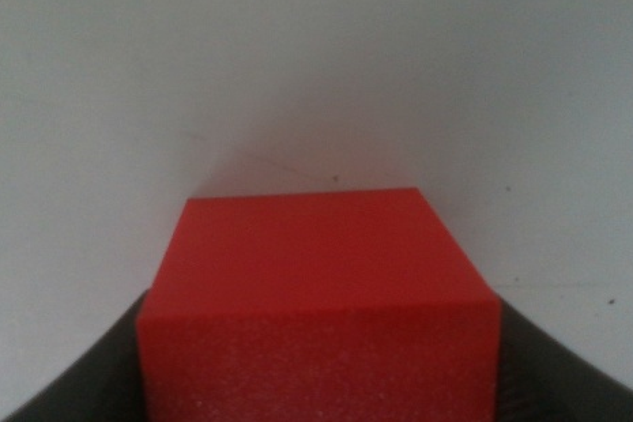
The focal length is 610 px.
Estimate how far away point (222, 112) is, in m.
0.12
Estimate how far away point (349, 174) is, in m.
0.12
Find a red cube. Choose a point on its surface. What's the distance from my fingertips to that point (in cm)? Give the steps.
Where the fingertips would meet: at (325, 328), depth: about 11.9 cm
Red cube: at (319, 319), depth: about 8.2 cm
Forward = object depth - fingertip depth = 8.2 - 11.9 = -3.7 cm
Right of the fingertips: about -0.2 cm
Down from the fingertips: about -1.0 cm
Distance = sqrt(forward^2 + right^2 + down^2) = sqrt((-3.7)^2 + (-0.2)^2 + (-1.0)^2) = 3.8 cm
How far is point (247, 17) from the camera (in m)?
0.11
